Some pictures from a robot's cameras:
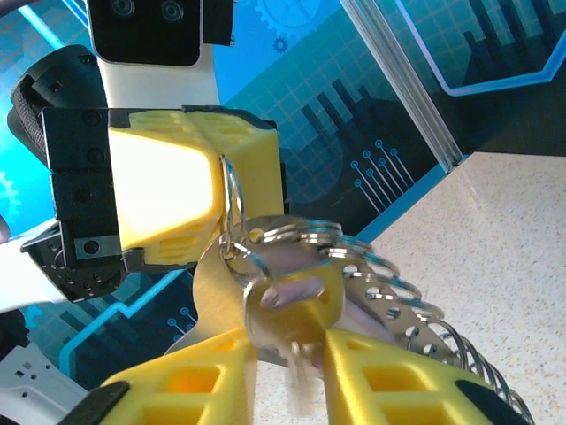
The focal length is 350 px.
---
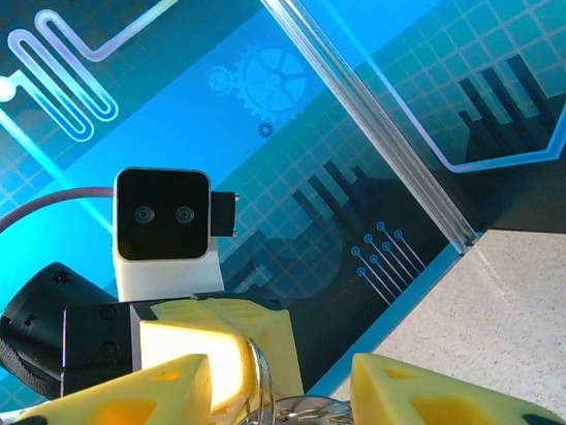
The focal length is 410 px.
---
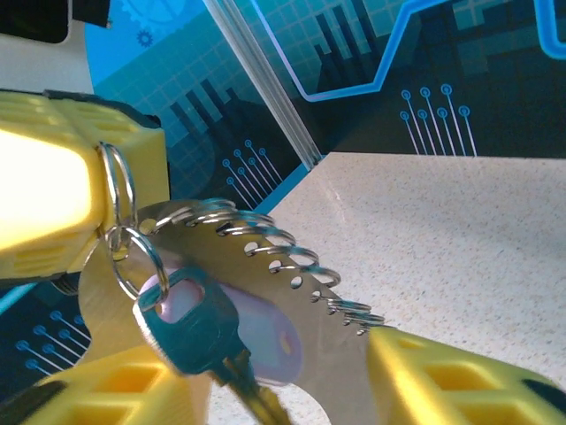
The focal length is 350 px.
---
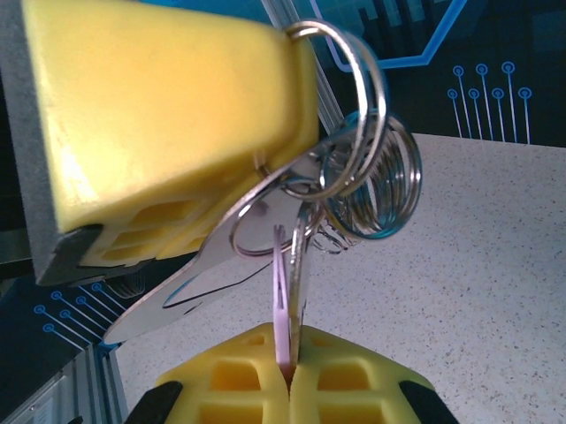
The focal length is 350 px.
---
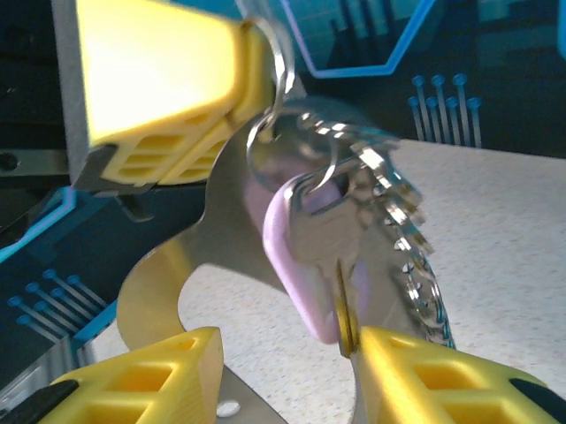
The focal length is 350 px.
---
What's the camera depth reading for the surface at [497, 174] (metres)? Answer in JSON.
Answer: {"answer_m": 0.521}
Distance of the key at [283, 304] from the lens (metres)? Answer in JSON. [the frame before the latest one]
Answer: {"answer_m": 0.075}
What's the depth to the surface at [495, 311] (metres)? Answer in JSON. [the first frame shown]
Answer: {"answer_m": 0.433}
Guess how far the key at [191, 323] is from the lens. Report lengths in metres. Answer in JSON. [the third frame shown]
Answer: {"answer_m": 0.072}
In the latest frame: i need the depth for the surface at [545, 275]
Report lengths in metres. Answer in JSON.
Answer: {"answer_m": 0.383}
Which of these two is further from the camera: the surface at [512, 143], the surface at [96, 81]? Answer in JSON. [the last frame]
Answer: {"answer": "surface at [512, 143]"}
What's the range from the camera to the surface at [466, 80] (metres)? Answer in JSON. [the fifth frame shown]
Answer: {"answer_m": 0.520}
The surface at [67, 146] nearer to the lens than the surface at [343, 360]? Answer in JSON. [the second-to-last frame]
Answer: {"answer": true}
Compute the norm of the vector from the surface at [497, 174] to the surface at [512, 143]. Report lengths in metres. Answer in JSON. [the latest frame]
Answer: {"answer_m": 0.058}
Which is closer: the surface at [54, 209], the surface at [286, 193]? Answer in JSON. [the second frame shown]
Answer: {"answer": "surface at [54, 209]"}
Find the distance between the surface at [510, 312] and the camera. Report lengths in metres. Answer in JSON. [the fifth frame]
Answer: {"answer_m": 0.370}
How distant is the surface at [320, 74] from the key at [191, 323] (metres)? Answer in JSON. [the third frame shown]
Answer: {"answer_m": 0.700}
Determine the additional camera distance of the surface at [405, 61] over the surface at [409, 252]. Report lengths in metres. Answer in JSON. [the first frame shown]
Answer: {"answer_m": 0.094}
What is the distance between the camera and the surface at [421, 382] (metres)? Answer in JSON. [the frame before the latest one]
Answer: {"answer_m": 0.063}
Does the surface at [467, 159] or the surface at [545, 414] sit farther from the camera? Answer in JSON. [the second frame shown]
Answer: {"answer": "surface at [467, 159]"}
